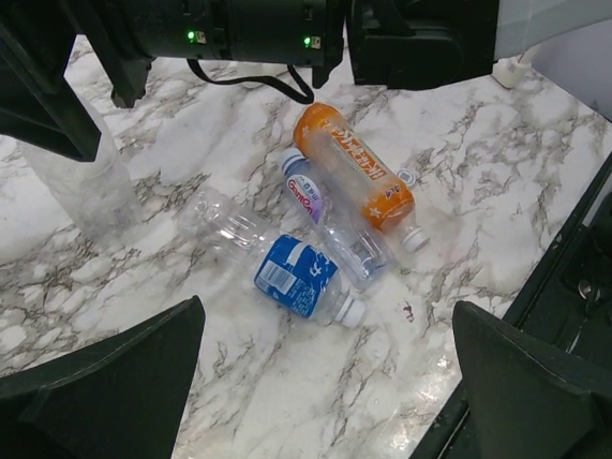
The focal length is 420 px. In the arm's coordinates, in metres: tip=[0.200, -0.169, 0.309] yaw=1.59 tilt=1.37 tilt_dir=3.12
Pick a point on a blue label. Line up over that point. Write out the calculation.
Blue label: pixel (294, 274)
Spot straight below the gripper: (283, 419)
Offset right in the picture ~ -0.001 m
Offset up in the picture ~ 0.128 m
Picture right, in the arm's axes = (cos(yaw), sin(yaw)) = (cos(1.59), sin(1.59)) = (-0.019, 1.000)
Picture up, in the arm's axes = (-sin(yaw), cos(yaw)) = (-1.000, -0.019)
Move = offset right * picture right + offset up * picture up = -0.001 * (-0.019, 1.000) + 0.128 * (-1.000, -0.019) = (-0.128, -0.003) m
Goal = tip + move = (0.200, -0.169) + (-0.128, -0.003) = (0.072, -0.172) m
Distance to move = sqrt((-0.128)**2 + (-0.003)**2) = 0.128 m
Lined up before moving (within 0.02 m)? 0.128 >= 0.02, so no
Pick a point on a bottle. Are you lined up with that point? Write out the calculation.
Bottle: pixel (325, 136)
Spot straight below the gripper: (283, 419)
Offset right in the picture ~ 0.026 m
Offset up in the picture ~ 0.310 m
Picture right, in the arm's axes = (cos(yaw), sin(yaw)) = (cos(1.59), sin(1.59)) = (-0.019, 1.000)
Picture up, in the arm's axes = (-sin(yaw), cos(yaw)) = (-1.000, -0.019)
Move = offset right * picture right + offset up * picture up = 0.026 * (-0.019, 1.000) + 0.310 * (-1.000, -0.019) = (-0.310, 0.020) m
Goal = tip + move = (0.200, -0.169) + (-0.310, 0.020) = (-0.110, -0.149) m
Distance to move = sqrt((-0.310)**2 + 0.020**2) = 0.311 m
Lined up (within 0.02 m)? 0.311 >= 0.02, so no
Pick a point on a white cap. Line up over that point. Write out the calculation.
White cap: pixel (354, 310)
Spot straight below the gripper: (283, 419)
Offset right in the picture ~ 0.063 m
Offset up in the picture ~ 0.102 m
Picture right, in the arm's axes = (cos(yaw), sin(yaw)) = (cos(1.59), sin(1.59)) = (-0.019, 1.000)
Picture up, in the arm's axes = (-sin(yaw), cos(yaw)) = (-1.000, -0.019)
Move = offset right * picture right + offset up * picture up = 0.063 * (-0.019, 1.000) + 0.102 * (-1.000, -0.019) = (-0.103, 0.061) m
Goal = tip + move = (0.200, -0.169) + (-0.103, 0.061) = (0.097, -0.108) m
Distance to move = sqrt((-0.103)**2 + 0.061**2) = 0.120 m
Lined up before moving (within 0.02 m)? 0.120 >= 0.02, so no
